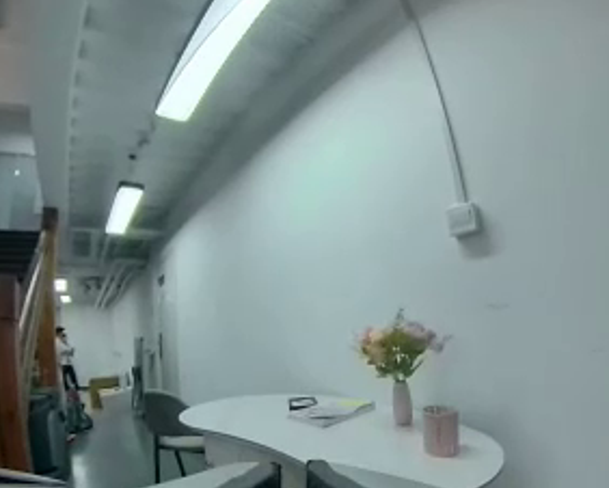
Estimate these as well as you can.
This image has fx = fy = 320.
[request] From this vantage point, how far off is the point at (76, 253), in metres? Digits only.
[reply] 3.845
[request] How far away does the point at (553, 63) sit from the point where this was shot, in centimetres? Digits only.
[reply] 78.0
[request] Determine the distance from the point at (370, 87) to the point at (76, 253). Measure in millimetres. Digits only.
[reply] 4196
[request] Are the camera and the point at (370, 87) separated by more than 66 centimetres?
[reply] yes
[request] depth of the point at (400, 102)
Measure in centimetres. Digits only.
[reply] 125.2
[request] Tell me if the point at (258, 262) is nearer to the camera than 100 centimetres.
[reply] no
